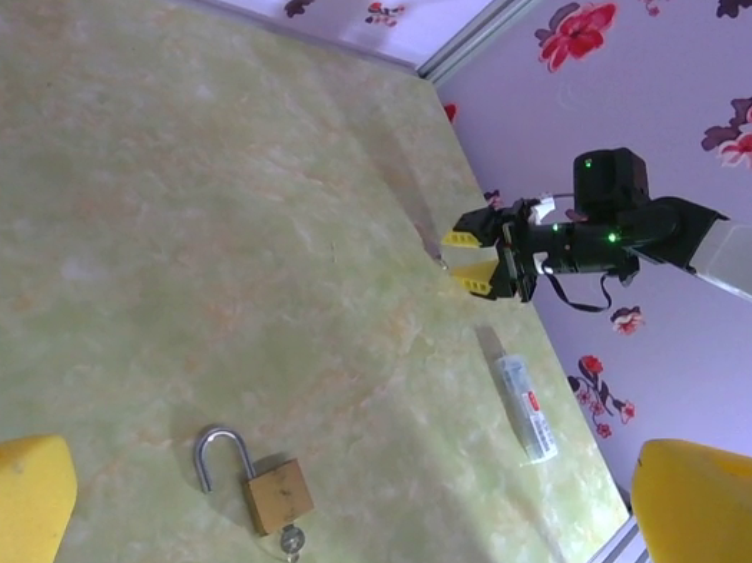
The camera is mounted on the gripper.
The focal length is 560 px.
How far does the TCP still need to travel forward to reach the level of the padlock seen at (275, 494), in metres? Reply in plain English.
Ignoring sideways offset, the padlock seen at (275, 494) is ahead of the fingertips along the approach axis by 0.199 metres.
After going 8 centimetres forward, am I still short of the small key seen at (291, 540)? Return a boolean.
true
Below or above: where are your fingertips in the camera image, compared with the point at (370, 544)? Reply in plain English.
In the camera image, the fingertips are above the point at (370, 544).
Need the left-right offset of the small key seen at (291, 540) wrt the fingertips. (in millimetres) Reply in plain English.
The lateral move that lines the hand up with the small key seen at (291, 540) is 44 millimetres to the left.
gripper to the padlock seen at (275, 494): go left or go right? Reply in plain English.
To grasp the padlock seen at (275, 494), the jaws have to slide left.
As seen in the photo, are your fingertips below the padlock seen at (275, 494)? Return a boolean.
False.
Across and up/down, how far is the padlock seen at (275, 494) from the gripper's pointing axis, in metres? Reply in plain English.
In the end effector's frame, pointing the fingers straight at the padlock seen at (275, 494) calls for a shift of 0.055 metres to the left and 0.277 metres down.
